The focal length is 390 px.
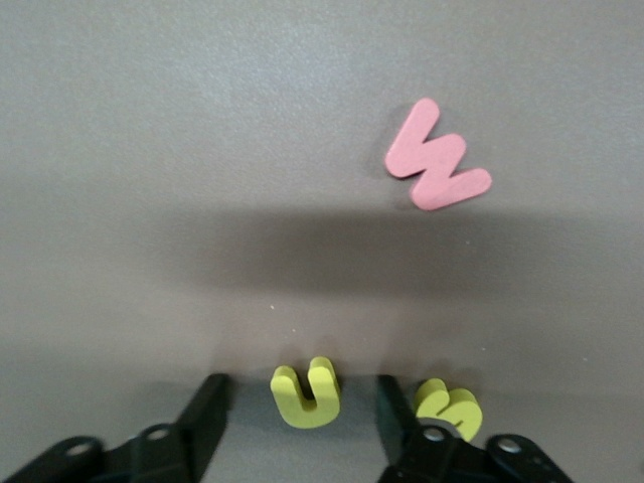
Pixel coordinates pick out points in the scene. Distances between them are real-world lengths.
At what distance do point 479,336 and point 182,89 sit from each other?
13.4 cm

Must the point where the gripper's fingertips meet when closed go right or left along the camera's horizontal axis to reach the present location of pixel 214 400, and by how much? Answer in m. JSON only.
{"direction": "left", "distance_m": 0.030}

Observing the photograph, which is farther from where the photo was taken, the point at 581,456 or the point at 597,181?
the point at 581,456

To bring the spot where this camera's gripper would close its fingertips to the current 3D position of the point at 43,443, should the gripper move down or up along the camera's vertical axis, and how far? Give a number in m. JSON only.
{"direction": "down", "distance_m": 0.019}

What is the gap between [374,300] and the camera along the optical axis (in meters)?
0.141

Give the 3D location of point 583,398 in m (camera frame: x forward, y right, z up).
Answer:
(0.147, 0.098, -0.058)

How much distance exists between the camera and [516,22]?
0.119 m

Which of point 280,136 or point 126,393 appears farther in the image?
point 126,393

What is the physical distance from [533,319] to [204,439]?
123mm

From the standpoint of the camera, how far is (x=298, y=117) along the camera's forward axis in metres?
0.128

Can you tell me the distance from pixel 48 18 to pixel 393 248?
0.442 feet

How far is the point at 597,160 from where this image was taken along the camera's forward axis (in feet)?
0.417

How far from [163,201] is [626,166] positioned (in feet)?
0.512

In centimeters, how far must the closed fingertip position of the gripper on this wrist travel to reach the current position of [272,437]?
2.0

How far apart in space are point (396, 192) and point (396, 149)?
1.6cm

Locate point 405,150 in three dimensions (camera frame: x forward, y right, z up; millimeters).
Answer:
(122, 25, 30)

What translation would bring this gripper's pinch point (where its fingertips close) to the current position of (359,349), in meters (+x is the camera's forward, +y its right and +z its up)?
(-0.019, 0.023, 0.024)

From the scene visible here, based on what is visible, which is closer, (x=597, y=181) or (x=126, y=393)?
(x=597, y=181)

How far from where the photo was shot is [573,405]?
14.7 centimetres

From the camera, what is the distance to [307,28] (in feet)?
0.399

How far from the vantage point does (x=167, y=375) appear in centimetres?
15.1

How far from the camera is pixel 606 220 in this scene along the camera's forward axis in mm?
131

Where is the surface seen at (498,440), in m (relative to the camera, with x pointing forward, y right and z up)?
(0.105, 0.047, -0.053)

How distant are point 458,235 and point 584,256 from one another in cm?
4.5

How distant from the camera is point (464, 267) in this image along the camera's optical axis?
0.137 metres
